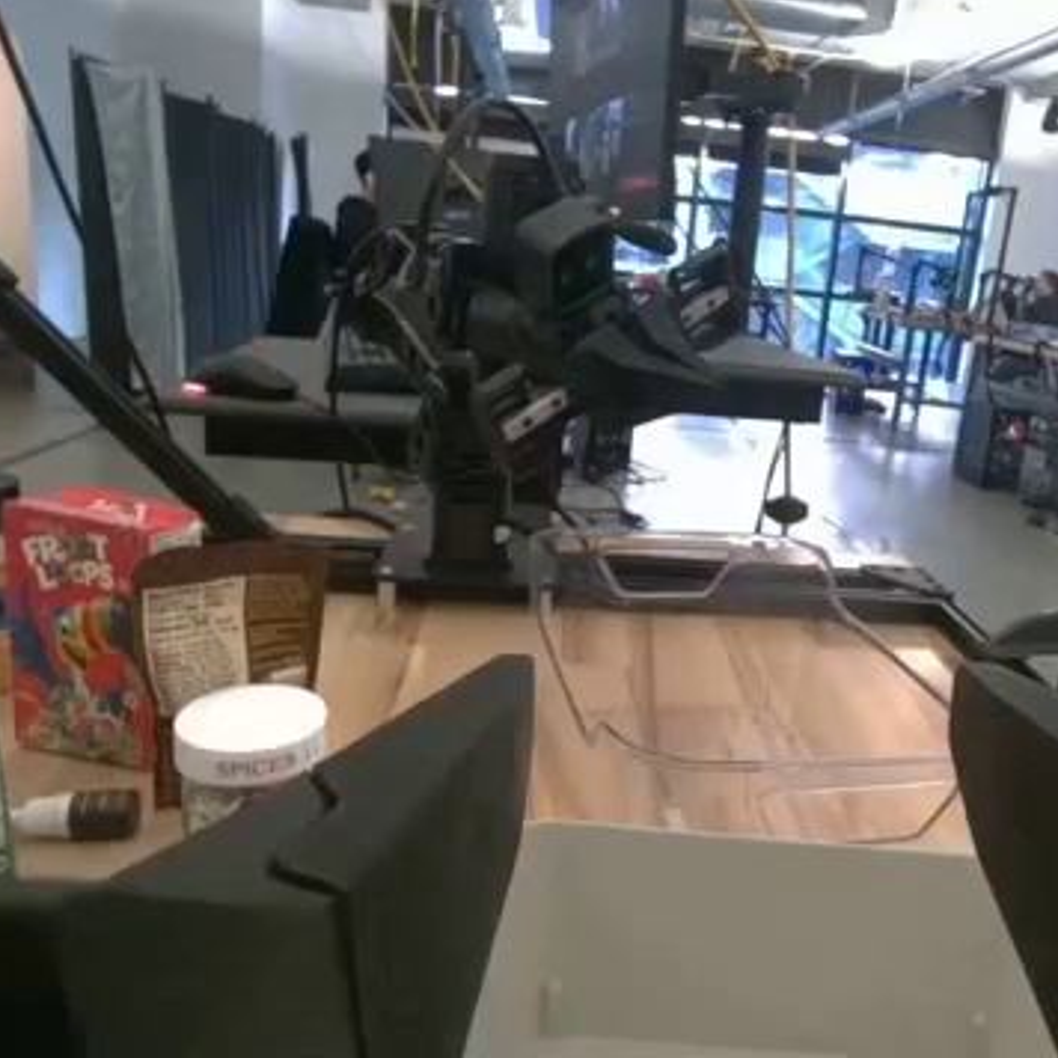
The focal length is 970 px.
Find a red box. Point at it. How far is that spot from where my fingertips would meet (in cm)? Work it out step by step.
Where the fingertips would meet: at (767, 692), depth ≈ 10.9 cm
Red box: at (81, 536), depth ≈ 42.8 cm
Ahead = object depth - fingertip depth = 42.8 - 10.9 = 31.9 cm
Right of the fingertips ≈ -27.5 cm
Down from the fingertips ≈ -1.5 cm
Total distance = sqrt(ahead^2 + right^2 + down^2) = sqrt(31.9^2 + (-27.5)^2 + (-1.5)^2) = 42.1 cm
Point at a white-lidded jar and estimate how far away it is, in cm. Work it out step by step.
Location: (248, 732)
Edges: (181, 774), (315, 698)
Apparent span = sqrt((315 - 181)^2 + (774 - 698)^2) = 154 px
Actual span ≈ 4.5 cm
Distance = focal length * actual span / apparent span = 970 * 4.5 / 154 = 28.3 cm
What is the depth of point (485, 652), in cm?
62.0
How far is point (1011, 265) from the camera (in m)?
4.920
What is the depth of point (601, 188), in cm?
117.7
